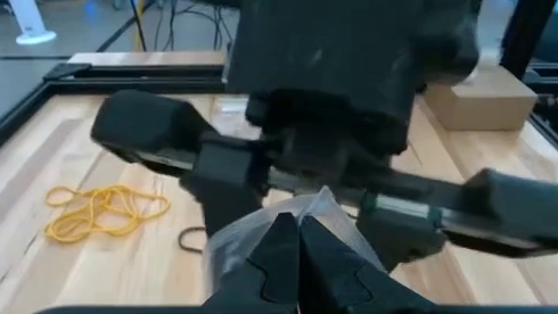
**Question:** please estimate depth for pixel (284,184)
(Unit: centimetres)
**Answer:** Roughly 14.8 cm.

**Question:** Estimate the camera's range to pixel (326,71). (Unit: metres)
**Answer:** The camera is 0.089 m from pixel (326,71).

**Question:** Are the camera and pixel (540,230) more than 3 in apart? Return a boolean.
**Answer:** True

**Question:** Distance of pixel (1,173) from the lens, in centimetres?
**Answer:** Looks like 42.7 cm.

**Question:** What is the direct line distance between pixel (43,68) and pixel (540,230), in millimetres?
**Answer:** Just about 3008 mm.

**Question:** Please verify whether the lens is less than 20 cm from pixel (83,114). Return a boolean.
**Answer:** False

